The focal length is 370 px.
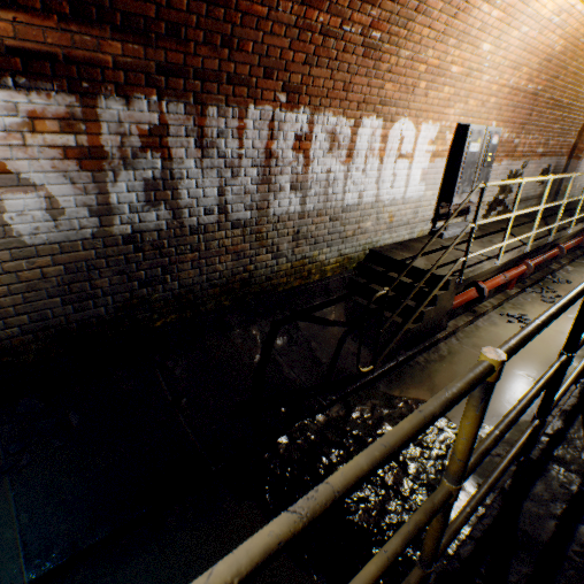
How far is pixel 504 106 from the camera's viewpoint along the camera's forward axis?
21.3 ft

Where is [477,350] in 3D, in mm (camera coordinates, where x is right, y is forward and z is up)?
(2642, 5064, -816)

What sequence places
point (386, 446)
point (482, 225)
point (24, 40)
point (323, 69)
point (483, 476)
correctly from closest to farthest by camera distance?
point (386, 446) → point (24, 40) → point (483, 476) → point (323, 69) → point (482, 225)

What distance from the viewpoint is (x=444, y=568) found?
1654 millimetres

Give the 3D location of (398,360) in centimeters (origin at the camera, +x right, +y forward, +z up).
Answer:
(135, 456, -85)

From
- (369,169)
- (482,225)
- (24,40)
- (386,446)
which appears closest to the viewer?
(386,446)

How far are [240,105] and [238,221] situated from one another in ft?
3.77

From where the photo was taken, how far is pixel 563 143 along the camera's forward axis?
30.8ft

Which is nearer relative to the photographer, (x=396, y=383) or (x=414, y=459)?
(x=414, y=459)

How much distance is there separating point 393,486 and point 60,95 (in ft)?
12.8

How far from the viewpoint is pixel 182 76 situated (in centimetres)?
310

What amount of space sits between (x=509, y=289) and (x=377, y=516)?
555 centimetres

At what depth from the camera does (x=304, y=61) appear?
3.66 meters

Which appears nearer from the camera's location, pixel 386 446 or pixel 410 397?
pixel 386 446

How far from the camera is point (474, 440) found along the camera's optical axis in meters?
1.10

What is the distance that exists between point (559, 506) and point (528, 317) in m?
4.76

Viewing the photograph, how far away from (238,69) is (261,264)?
2.05m

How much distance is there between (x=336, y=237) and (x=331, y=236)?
98 millimetres

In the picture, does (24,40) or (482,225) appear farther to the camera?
(482,225)

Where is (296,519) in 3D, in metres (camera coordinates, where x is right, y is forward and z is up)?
(0.01, 0.58, -0.35)

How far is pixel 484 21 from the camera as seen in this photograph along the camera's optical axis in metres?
4.51

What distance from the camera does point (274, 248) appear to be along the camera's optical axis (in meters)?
4.52

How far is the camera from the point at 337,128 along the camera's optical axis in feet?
14.4
